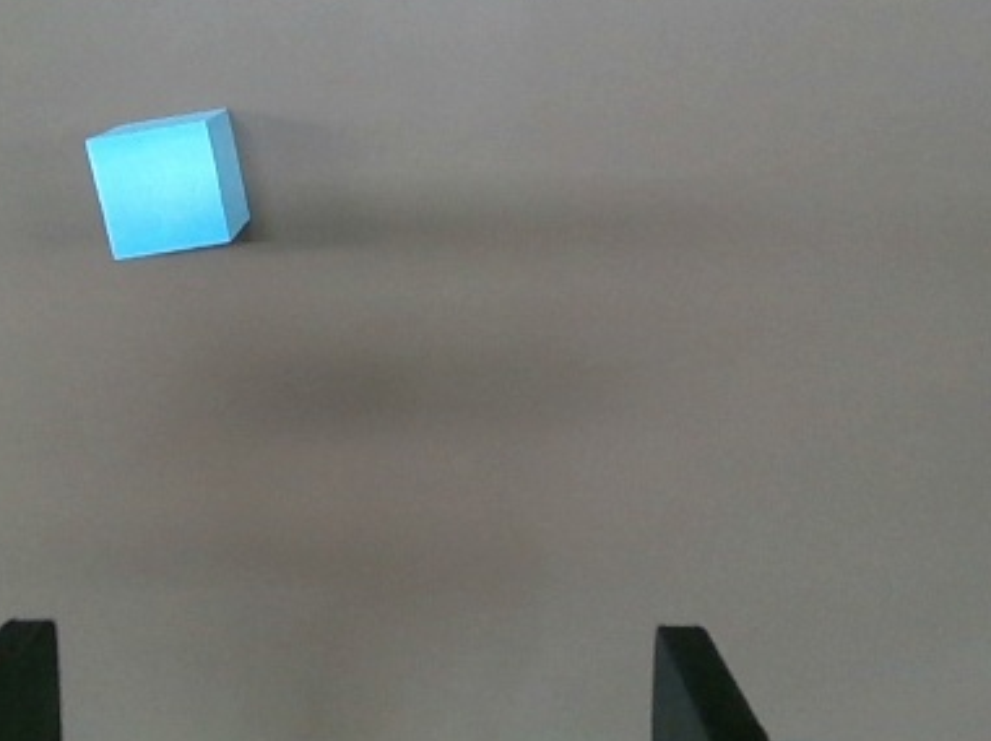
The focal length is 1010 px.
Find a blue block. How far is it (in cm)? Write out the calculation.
Position in the image: (165, 175)
Opposite edges: (101, 197), (239, 172)
Size in the image = √((239 − 101)² + (197 − 172)²) = 140 px
Actual size ≈ 7.0 cm
Depth = focal length × actual size / size in the image = 1010 × 7.0 / 140 = 50.5 cm
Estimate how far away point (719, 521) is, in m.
0.602
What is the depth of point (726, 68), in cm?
53.5
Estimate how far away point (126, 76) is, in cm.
53.7
